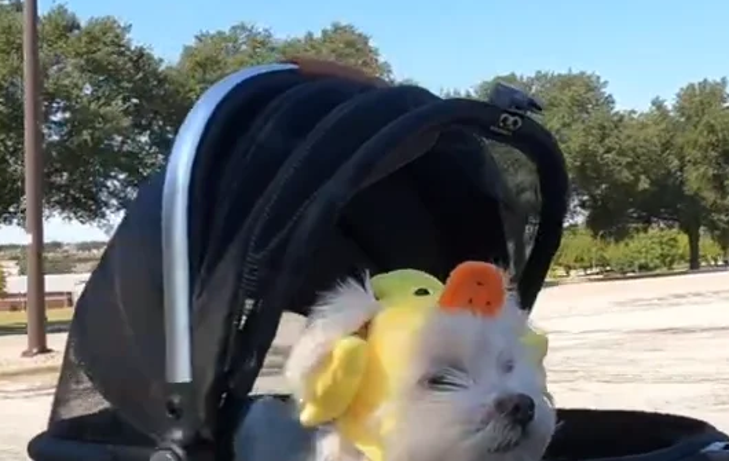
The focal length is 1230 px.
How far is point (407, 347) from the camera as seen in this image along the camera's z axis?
182 centimetres

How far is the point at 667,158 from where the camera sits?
42.9m

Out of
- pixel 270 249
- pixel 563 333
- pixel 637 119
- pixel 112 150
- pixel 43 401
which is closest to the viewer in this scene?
pixel 270 249

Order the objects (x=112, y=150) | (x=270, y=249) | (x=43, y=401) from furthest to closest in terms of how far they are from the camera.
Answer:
(x=112, y=150)
(x=43, y=401)
(x=270, y=249)

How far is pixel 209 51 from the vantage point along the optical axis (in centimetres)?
3406

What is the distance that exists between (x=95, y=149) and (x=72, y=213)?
6.28 feet

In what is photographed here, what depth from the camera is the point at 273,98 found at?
7.07ft

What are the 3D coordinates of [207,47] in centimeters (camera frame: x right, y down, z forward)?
(-434, -505, 3455)

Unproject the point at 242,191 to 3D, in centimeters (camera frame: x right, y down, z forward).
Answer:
(-19, -6, 192)

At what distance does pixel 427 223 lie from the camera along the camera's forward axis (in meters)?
2.71

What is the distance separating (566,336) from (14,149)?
1190 cm

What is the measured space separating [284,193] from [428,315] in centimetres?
30

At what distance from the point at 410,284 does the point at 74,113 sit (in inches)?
853

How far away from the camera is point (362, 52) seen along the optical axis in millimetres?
35978

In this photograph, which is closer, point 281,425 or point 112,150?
point 281,425

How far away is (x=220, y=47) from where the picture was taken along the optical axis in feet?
115

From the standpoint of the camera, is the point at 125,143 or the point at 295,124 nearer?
the point at 295,124

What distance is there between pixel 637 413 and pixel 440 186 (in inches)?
25.2

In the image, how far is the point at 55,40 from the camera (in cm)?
2380

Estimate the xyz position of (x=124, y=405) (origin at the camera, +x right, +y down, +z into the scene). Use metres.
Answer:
(-0.36, 0.26, 1.85)

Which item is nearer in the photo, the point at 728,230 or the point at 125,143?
the point at 125,143

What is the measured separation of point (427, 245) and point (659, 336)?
39.5 feet

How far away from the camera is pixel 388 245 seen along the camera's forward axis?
266 centimetres
